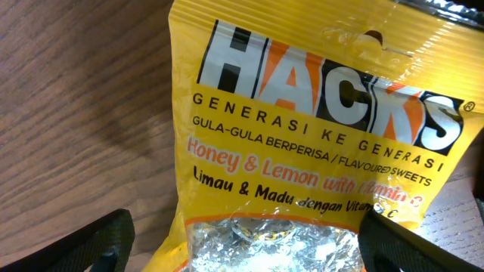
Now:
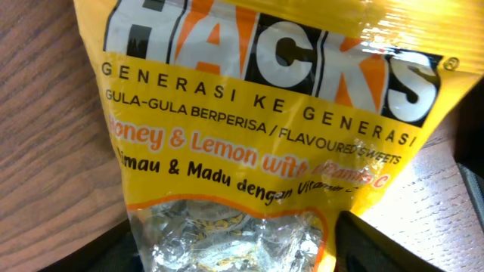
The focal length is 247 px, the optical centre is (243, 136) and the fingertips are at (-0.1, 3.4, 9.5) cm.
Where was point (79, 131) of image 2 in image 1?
[133, 145]
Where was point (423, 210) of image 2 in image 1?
[442, 239]
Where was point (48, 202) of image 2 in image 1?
[91, 207]
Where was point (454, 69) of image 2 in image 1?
[471, 111]
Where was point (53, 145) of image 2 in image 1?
[107, 156]
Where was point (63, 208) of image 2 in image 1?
[104, 214]
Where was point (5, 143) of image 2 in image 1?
[63, 152]
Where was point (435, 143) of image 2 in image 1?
[457, 179]
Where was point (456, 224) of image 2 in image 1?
[472, 255]
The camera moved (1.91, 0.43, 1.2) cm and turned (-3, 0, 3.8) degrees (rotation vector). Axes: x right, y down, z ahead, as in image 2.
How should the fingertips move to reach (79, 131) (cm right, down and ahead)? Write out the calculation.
Same point in image 1: (133, 145)
Lens distortion: small
Without the rotation = (133, 145) rotated by (3, 0, -3.8) degrees = (134, 139)
Parallax in x = 134 − 79 = 55 px
Pixels from centre = 134 − 243 = -109 px
Depth = (focal length × move right − pixels from centre × move ahead) / parallax = (247 × 1.91 − (-109) × 1.2) / 55 = (471.77 − (-130.8)) / 55 = 602.57 / 55 = 11.0 cm
Right of the camera = (x − centre x) × depth / focal length = (79 − 243) × 11.0 / 247 = -7.3 cm
Down from the camera = (y − centre y) × depth / focal length = (131 − 136) × 11.0 / 247 = -0.2 cm
From the fingertips = (right, down, depth) − fingertips = (-7.3, -0.2, 11.0) − (-0.1, 3.4, 9.5) = (-7.2, -3.6, 1.5) cm
If I closed now, would that point be between the fingertips? no
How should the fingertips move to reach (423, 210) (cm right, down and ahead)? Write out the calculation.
Same point in image 1: (442, 239)
Lens distortion: small
Without the rotation = (442, 239) rotated by (3, 0, -3.8) degrees = (444, 211)
Parallax in x = 444 − 423 = 21 px
Pixels from centre = 444 − 243 = 201 px
Depth = (focal length × move right − pixels from centre × move ahead) / parallax = (247 × 1.91 − 201 × 1.2) / 21 = (471.77 − 241.2) / 21 = 230.57 / 21 = 11.0 cm
Right of the camera ≈ 8.2 cm
Down from the camera ≈ 3.3 cm
From the fingertips = (right, down, depth) − fingertips = (8.2, 3.3, 11.0) − (-0.1, 3.4, 9.5) = (8.3, -0.1, 1.5) cm
If I closed now, would that point be between the fingertips? no
